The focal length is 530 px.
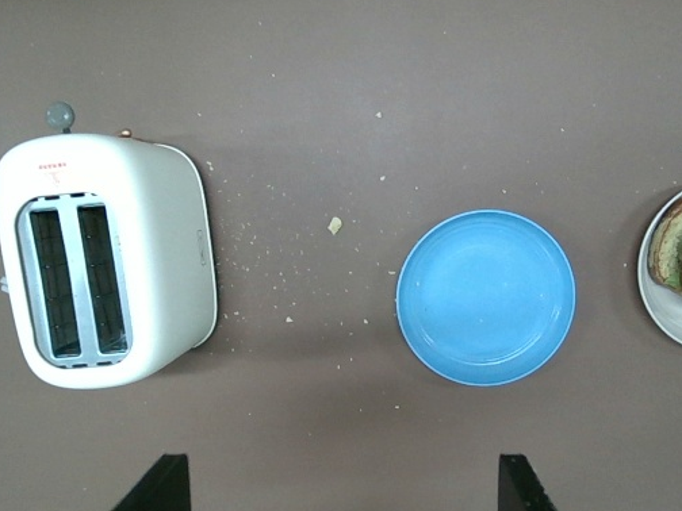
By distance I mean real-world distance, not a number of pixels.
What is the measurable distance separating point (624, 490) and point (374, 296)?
1.269 ft

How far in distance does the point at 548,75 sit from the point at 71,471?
0.738m

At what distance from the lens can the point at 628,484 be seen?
0.602m

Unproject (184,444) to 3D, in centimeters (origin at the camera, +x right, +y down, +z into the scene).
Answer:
(-18.9, 23.0, 64.7)

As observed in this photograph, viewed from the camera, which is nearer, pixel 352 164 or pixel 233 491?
pixel 352 164

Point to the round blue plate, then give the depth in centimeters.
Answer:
(485, 296), 59.2 centimeters

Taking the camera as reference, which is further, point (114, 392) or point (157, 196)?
point (114, 392)

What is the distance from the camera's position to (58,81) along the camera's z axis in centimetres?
61.6

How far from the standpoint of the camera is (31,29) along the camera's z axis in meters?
0.613

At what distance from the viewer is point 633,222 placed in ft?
1.888

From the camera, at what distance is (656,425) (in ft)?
1.946

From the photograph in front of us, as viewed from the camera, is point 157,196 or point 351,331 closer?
point 157,196

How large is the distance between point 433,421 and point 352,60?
16.82 inches

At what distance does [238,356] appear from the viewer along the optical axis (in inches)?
24.78

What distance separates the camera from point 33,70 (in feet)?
2.027

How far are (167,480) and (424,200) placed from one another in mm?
491

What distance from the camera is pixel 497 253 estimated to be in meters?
0.585

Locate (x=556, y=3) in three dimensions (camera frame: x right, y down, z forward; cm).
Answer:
(23.6, -27.6, 55.9)
